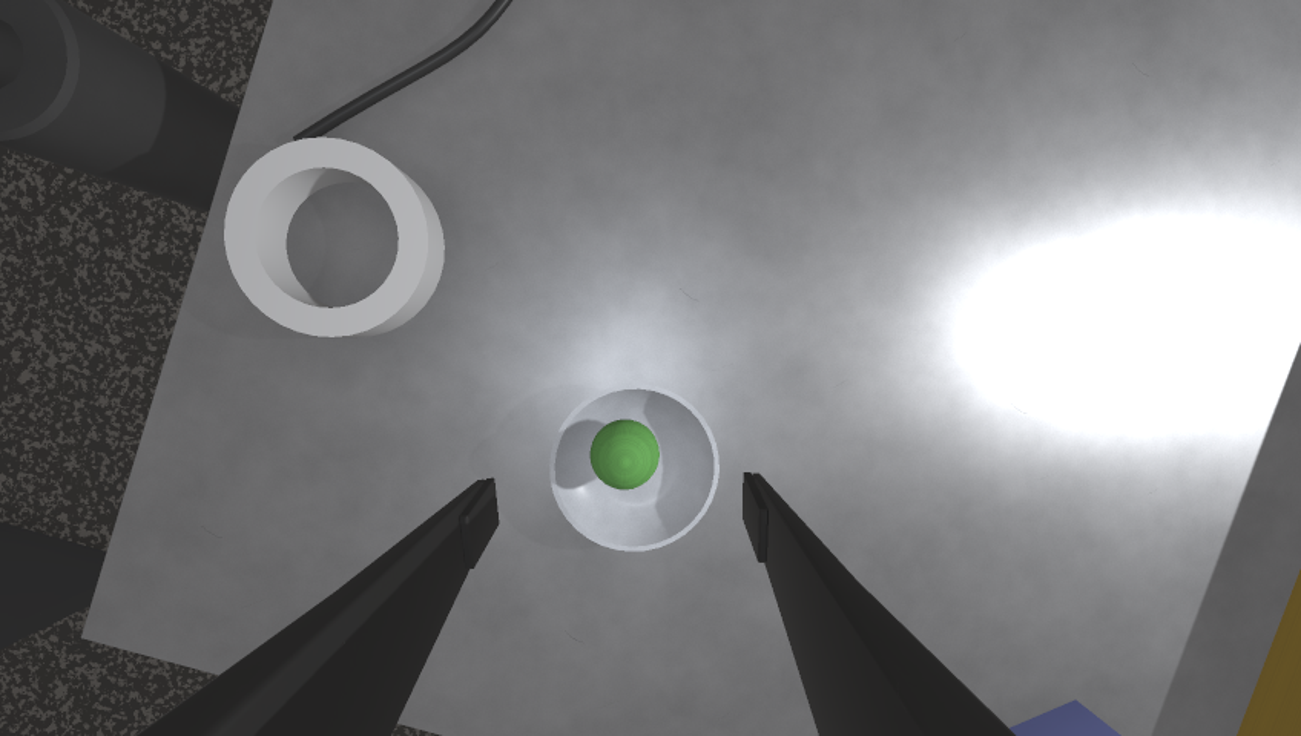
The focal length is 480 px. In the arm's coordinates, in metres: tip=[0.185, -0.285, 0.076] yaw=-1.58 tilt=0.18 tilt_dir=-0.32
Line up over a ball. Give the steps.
Ball: pixel (625, 454)
Where the gripper would land: (622, 414)
Offset right in the picture ≈ 0.001 m
Offset up in the picture ≈ -0.016 m
Picture right, in the arm's axes = (cos(yaw), sin(yaw)) = (cos(-1.58), sin(-1.58)) = (-0.009, -1.000)
Picture up, in the arm's axes = (-sin(yaw), cos(yaw)) = (1.000, -0.009)
Move = offset right × picture right + offset up × picture up = 0.001 × (-0.009, -1.000) + (-0.016) × (1.000, -0.009) = (-0.016, -0.001) m
New position = tip + move = (0.185, -0.285) + (-0.016, -0.001) = (0.169, -0.286) m
Length of the move = √((-0.016)² + (-0.001)²) = 0.016 m
Lined up before moving (within 0.02 m)? 0.016 < 0.02, so yes
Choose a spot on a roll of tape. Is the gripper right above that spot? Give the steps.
Roll of tape: pixel (272, 216)
Where the gripper would land: (622, 414)
Offset right in the picture ≈ -0.193 m
Offset up in the picture ≈ 0.119 m
Picture right, in the arm's axes = (cos(yaw), sin(yaw)) = (cos(-1.58), sin(-1.58)) = (-0.009, -1.000)
Picture up, in the arm's axes = (-sin(yaw), cos(yaw)) = (1.000, -0.009)
Move = offset right × picture right + offset up × picture up = -0.193 × (-0.009, -1.000) + 0.119 × (1.000, -0.009) = (0.121, 0.192) m
New position = tip + move = (0.185, -0.285) + (0.121, 0.192) = (0.306, -0.093) m
Length of the move = √(0.121² + 0.192²) = 0.227 m
Lined up (within 0.02 m)? 0.227 ≥ 0.02, so no
